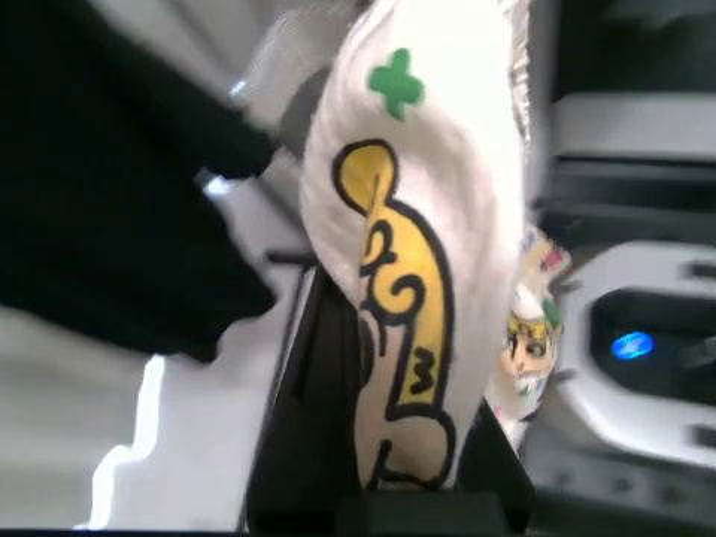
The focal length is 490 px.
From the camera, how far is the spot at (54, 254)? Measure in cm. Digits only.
54.1

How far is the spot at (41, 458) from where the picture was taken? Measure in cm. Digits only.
84.8

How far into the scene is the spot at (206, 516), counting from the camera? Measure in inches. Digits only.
41.9

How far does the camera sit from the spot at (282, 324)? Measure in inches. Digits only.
47.4

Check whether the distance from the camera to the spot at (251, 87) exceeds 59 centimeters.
yes

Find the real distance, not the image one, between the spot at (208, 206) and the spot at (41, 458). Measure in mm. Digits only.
640

